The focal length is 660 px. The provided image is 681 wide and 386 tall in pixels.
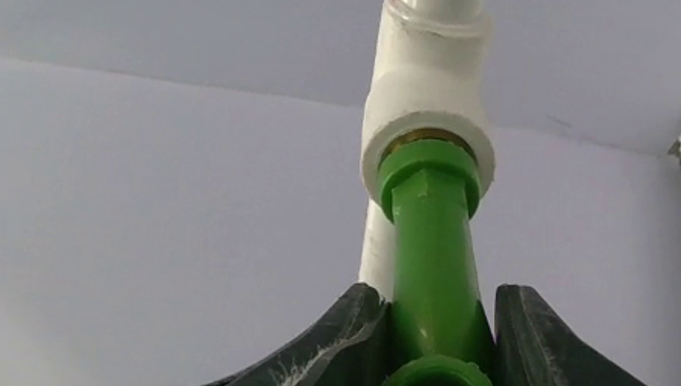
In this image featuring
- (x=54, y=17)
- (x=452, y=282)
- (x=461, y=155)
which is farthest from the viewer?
(x=54, y=17)

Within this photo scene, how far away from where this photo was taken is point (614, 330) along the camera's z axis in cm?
75.5

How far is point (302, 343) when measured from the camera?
10.8cm

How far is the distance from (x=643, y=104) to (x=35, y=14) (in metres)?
0.751

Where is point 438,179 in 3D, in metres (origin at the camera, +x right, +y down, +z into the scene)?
(0.025, -0.003, 0.165)

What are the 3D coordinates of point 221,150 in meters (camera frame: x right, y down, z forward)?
(-0.145, -0.052, 0.875)

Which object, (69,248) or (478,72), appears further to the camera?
(69,248)

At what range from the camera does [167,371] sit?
0.729 metres

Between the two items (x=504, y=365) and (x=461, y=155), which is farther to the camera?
(x=461, y=155)

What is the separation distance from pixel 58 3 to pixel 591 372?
85.5cm

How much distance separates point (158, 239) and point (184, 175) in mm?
90

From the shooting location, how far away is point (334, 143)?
0.886 meters

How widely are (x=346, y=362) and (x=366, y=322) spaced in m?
0.023

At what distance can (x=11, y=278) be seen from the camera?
782mm

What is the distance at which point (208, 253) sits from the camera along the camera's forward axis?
80.1 centimetres

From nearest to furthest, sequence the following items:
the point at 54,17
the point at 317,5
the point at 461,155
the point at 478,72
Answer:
the point at 461,155, the point at 478,72, the point at 317,5, the point at 54,17

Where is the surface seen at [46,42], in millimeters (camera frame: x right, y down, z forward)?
(-353, -184, 890)

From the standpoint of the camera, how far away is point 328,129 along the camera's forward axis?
35.33 inches

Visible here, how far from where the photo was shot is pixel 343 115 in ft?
2.983

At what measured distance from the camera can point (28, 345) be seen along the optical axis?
743mm

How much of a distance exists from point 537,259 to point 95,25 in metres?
0.603

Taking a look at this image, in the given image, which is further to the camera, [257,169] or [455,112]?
[257,169]

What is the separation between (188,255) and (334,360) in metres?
0.726
